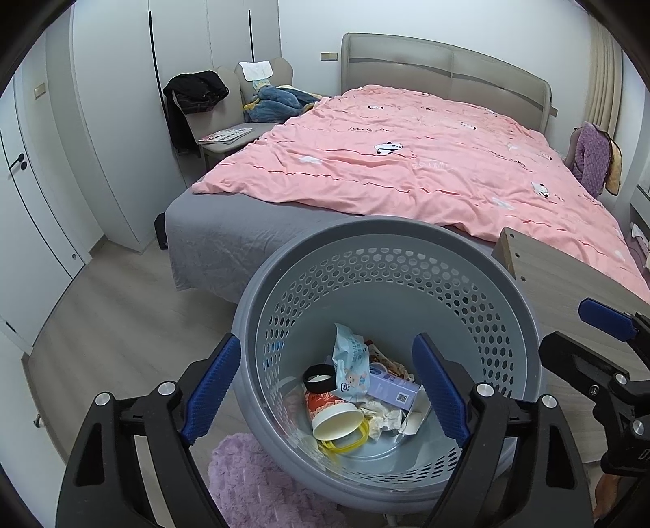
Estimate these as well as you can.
Locate the fluffy purple rug with one point.
Answer: <259, 483>
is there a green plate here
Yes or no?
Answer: No
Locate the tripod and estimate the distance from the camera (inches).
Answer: Not in this picture
Estimate depth: the surface at <243, 191>. I need it in inches.
Answer: 23.7 inches
how far away is the surface at <517, 145> from the camera in this shot
I need it in inches.
Answer: 37.7 inches
Locate a pink duvet and estimate the distance from the camera (inches).
Answer: <407, 162>, 24.8 inches
